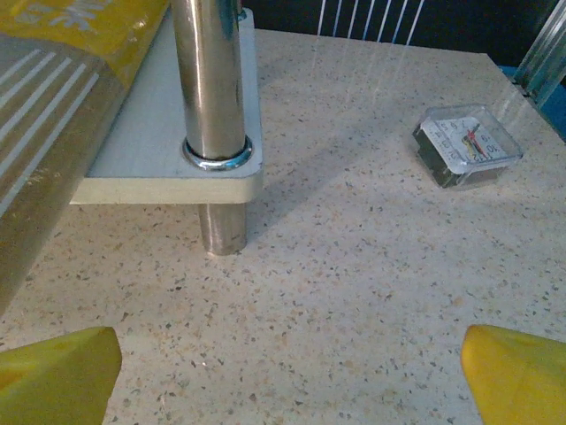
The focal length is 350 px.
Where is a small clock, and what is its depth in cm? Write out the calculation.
Location: (466, 150)
Endpoints: (432, 108), (491, 180)
Span in pixels = √((491 − 432)² + (180 − 108)²) = 93 px
Real span ≈ 6.9 cm
Depth = focal length × real span / span in pixels = 350 × 6.9 / 93 = 26.0 cm
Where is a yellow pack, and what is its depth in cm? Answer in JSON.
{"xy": [115, 30], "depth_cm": 17.0}
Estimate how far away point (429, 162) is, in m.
0.256
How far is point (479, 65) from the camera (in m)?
0.402
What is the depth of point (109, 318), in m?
0.163
